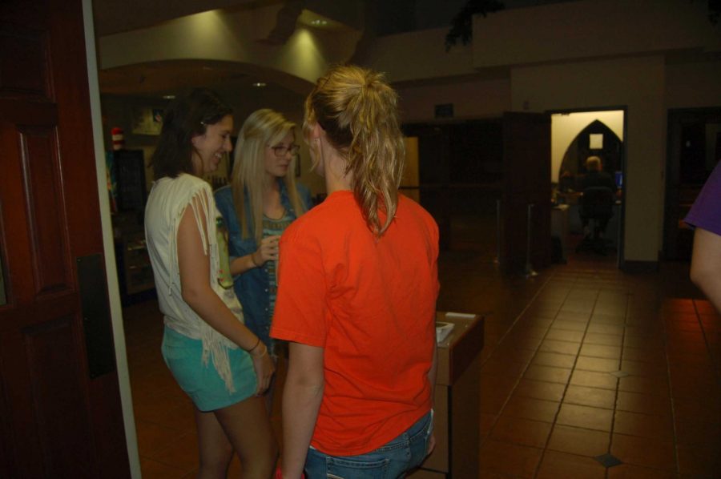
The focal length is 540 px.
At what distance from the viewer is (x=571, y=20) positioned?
6.94 metres

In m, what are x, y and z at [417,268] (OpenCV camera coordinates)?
(0.13, 0.07, 1.22)

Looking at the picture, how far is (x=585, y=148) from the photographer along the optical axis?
37.9ft

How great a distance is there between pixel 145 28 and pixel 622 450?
17.8 feet

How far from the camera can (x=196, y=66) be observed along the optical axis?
636 centimetres

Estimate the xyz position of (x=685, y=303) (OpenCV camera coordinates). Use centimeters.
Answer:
(336, 66, 555)

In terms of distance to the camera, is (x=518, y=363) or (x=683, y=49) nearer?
(x=518, y=363)

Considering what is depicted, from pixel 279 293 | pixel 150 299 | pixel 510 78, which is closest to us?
pixel 279 293

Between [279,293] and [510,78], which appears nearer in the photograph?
[279,293]

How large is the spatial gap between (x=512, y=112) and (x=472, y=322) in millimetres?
5305

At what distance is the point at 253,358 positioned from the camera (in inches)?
63.6

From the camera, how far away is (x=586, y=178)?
8398 millimetres

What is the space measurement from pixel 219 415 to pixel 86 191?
0.74 meters

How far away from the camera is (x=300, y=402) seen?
1.13m

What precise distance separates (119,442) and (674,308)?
212 inches

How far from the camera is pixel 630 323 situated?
16.1ft

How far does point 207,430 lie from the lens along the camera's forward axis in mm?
1709

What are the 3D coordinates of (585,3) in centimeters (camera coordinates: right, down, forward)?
(288, -302, 687)

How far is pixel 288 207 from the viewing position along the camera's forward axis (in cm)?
223

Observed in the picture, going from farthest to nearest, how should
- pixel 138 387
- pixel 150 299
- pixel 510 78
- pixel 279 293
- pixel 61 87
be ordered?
1. pixel 510 78
2. pixel 150 299
3. pixel 138 387
4. pixel 61 87
5. pixel 279 293

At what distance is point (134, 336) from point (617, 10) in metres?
6.71

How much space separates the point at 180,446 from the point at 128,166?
15.8 ft

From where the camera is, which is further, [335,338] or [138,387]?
[138,387]
